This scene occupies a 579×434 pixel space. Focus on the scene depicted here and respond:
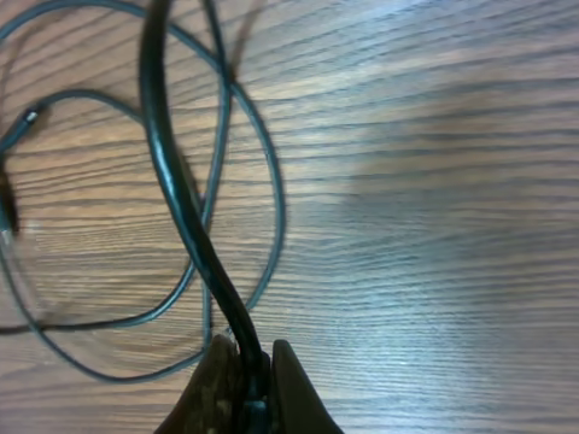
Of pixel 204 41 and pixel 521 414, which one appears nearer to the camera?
pixel 204 41

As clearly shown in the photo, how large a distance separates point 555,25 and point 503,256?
85mm

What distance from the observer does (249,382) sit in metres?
0.079

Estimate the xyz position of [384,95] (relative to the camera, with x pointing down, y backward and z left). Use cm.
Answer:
(-4.8, -15.6, -3.7)

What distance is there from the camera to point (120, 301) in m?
0.240

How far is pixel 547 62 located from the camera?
13.8 centimetres

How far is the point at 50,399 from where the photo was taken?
0.304 metres

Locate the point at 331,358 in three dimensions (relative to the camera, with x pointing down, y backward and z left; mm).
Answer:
(75, -208, -22)

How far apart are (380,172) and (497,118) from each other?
0.046 m

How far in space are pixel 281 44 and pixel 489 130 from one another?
0.087 meters

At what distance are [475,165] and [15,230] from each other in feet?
0.884

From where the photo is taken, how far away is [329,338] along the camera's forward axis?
204 millimetres

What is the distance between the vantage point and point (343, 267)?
0.187 m

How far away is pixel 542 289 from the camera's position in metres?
0.165

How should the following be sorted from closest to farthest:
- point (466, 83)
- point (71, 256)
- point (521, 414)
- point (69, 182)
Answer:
point (466, 83) → point (521, 414) → point (69, 182) → point (71, 256)

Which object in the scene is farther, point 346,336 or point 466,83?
point 346,336

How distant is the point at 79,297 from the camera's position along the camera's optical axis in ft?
0.818
